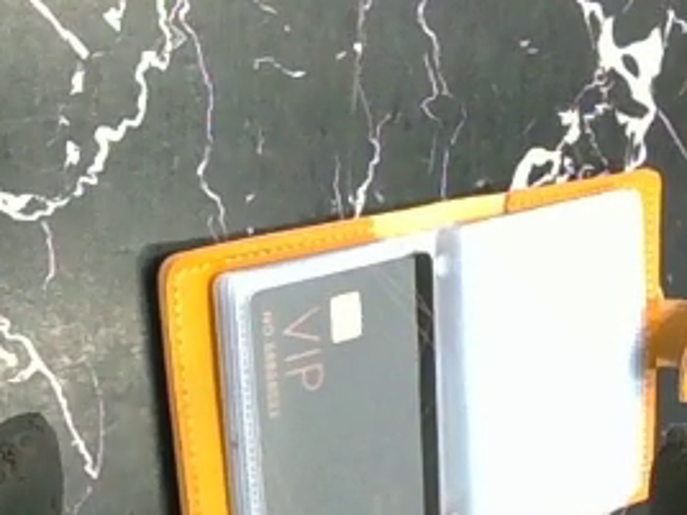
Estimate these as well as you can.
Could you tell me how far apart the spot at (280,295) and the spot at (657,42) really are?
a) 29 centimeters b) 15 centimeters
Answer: b) 15 centimeters
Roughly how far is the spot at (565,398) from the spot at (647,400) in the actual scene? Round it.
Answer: 4 centimeters
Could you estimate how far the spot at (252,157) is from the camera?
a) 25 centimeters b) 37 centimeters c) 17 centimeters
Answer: a) 25 centimeters
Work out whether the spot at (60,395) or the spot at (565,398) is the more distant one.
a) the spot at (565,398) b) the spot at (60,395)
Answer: a) the spot at (565,398)
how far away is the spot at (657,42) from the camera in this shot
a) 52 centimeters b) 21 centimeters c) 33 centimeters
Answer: c) 33 centimeters
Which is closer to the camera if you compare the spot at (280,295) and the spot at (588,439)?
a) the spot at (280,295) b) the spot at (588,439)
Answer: a) the spot at (280,295)
